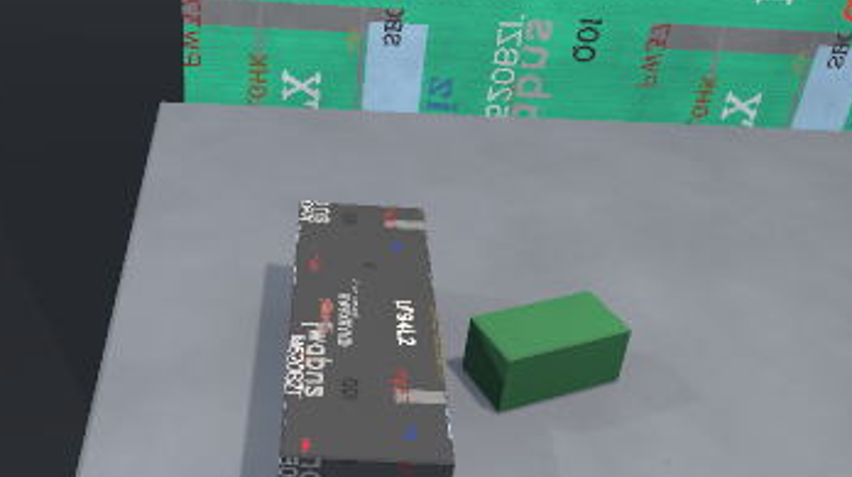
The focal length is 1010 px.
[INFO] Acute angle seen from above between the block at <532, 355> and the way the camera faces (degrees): 58
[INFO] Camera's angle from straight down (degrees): 58
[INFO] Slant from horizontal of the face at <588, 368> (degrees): 90
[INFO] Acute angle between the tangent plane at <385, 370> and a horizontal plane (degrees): 0
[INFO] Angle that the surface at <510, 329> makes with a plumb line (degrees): 90
